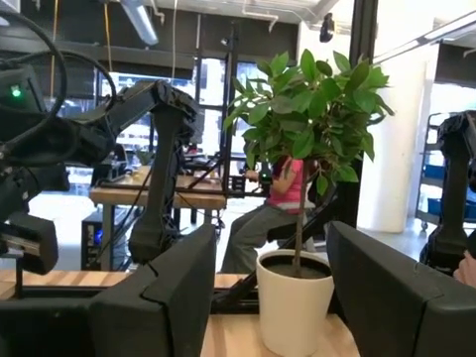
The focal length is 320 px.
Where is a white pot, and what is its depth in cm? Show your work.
Pixel: (294, 297)
Endpoints: (259, 303), (328, 303)
Size in the image = 328 - 259 = 69 px
Actual size ≈ 11.2 cm
Depth = focal length * actual size / size in the image = 320 * 11.2 / 69 = 51.9 cm
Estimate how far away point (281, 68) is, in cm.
43.7
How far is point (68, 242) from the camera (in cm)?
308.0
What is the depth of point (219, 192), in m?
2.15
